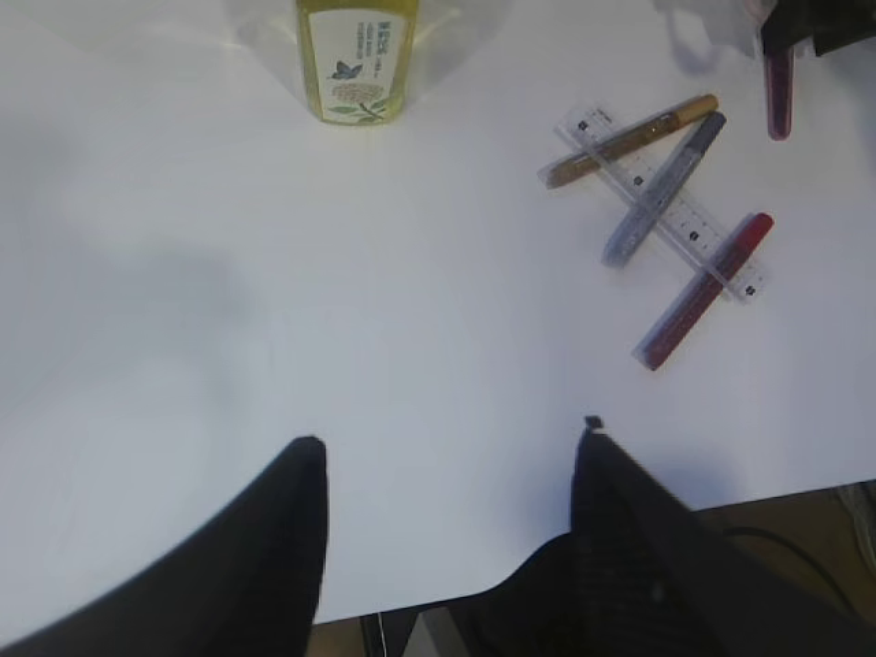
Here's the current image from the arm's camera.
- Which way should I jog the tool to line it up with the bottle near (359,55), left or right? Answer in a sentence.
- The side of the gripper that the bottle near (359,55) is on is the left.
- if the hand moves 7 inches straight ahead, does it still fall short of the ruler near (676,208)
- Yes.
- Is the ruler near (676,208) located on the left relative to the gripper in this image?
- No.
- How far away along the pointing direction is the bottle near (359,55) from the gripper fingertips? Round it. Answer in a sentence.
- The bottle near (359,55) lies ahead of the gripper tips, along the gripper axis, by 26 centimeters.
